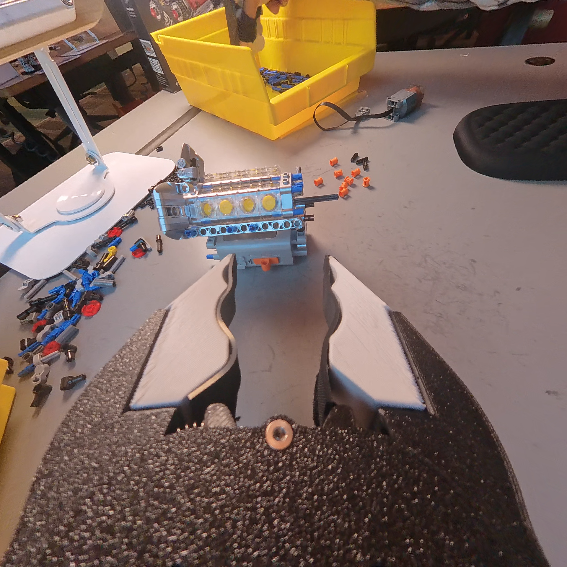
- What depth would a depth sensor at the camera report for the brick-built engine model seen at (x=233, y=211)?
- roughly 17.4 cm
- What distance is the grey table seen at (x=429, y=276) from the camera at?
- roughly 19.3 cm
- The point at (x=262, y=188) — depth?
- roughly 17.0 cm
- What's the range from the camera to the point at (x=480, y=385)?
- roughly 14.7 cm
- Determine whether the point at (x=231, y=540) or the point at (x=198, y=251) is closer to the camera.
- the point at (x=231, y=540)
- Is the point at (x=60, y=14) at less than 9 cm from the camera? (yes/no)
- no
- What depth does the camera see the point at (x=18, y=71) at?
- roughly 115.3 cm
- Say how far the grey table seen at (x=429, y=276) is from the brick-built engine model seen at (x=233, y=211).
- roughly 16.3 cm
